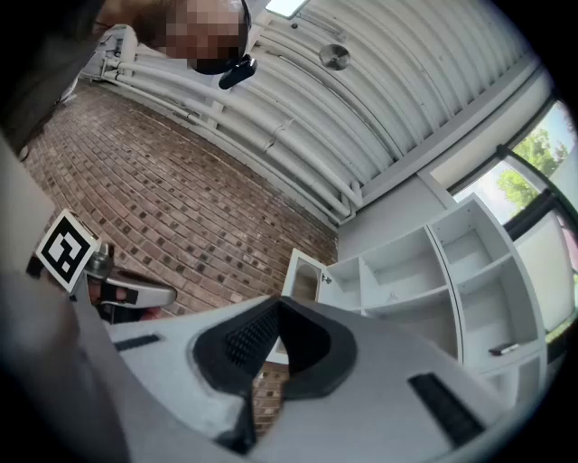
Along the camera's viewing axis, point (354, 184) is 1376 millimetres out.
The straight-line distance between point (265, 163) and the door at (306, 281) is 997 millimetres.
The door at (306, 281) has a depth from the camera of 817 millimetres.
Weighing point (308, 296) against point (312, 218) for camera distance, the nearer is point (308, 296).
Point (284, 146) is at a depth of 1125 millimetres.
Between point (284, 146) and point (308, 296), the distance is 1212 millimetres.
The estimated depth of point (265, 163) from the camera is 1111 millimetres.
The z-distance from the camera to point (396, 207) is 1046 millimetres.
